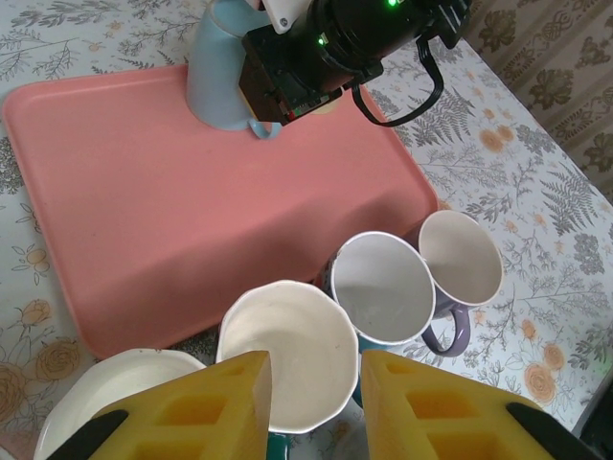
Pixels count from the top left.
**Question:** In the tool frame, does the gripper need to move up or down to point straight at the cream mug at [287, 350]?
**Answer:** For pointing at the cream mug at [287, 350], the required vertical shift in the tool frame is down.

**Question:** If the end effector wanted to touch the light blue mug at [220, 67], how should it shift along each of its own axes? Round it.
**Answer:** Go 0.08 m left, 0.06 m up and 0.28 m forward.

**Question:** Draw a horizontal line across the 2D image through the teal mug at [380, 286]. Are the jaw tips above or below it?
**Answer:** The jaw tips appear below the teal mug at [380, 286] in the 2D image.

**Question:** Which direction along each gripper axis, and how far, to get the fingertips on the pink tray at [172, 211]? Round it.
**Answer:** The fingertips will meet the pink tray at [172, 211] after a gripper-frame move of 0.13 m left, 0.06 m down and 0.24 m forward.

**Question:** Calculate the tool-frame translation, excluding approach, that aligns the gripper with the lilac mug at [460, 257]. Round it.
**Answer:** In the tool frame, pointing the fingers straight at the lilac mug at [460, 257] calls for a shift of 0.14 m right and 0.11 m down.

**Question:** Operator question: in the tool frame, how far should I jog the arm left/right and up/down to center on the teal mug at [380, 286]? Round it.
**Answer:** The alignment correction needed for the teal mug at [380, 286] in gripper coordinates is 0.06 m right and 0.11 m down.

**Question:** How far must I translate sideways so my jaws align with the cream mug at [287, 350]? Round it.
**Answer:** It comes to 0.02 m left.

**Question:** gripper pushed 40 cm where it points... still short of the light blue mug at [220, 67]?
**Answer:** No

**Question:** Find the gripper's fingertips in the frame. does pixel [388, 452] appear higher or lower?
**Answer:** Pixel [388, 452] is lower in the frame.

